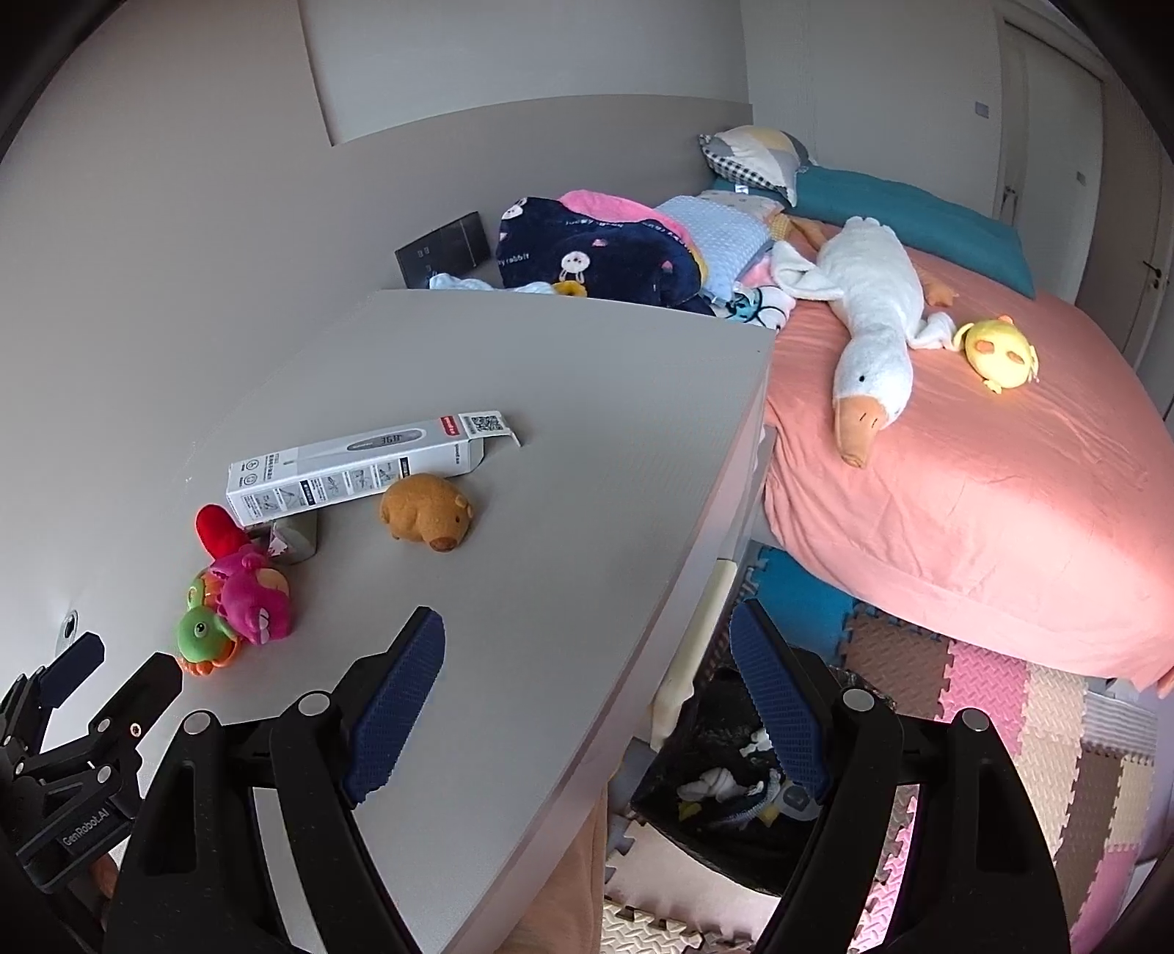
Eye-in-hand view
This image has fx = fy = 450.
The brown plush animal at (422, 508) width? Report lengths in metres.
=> 0.033 metres
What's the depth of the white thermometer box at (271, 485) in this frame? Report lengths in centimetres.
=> 19.1 centimetres
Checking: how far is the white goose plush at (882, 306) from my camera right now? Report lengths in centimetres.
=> 68.4 centimetres
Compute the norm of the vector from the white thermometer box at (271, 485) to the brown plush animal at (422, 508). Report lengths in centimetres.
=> 8.6 centimetres
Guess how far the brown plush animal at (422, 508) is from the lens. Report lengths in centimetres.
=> 20.7 centimetres
